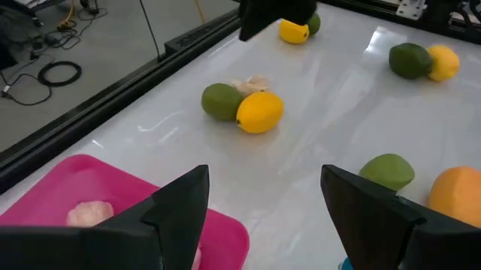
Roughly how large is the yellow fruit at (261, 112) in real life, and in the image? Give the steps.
True size ≈ 6.0 cm
Edge pixels: (237, 112), (282, 112)
Size in pixels = 282 − 237 = 45 px
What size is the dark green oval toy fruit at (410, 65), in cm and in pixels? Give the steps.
True size ≈ 6.0 cm
Edge pixels: (410, 43), (410, 79)
Size in pixels = 79 − 43 = 36 px
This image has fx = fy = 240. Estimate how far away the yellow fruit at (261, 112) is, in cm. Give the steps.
Distance = focal length × true size / size in pixels = 240 × 6.0 / 45 = 32.0 cm
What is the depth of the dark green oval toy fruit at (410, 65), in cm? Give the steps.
Distance = focal length × true size / size in pixels = 240 × 6.0 / 36 = 40.0 cm
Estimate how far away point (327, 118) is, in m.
0.362
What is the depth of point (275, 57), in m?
0.462
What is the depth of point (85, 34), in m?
2.071
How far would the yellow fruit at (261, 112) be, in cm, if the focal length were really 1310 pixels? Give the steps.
Distance = focal length × true size / size in pixels = 1310 × 6.0 / 45 = 174.7 cm
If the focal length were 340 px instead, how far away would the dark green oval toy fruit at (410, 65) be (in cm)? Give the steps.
Distance = focal length × true size / size in pixels = 340 × 6.0 / 36 = 56.7 cm
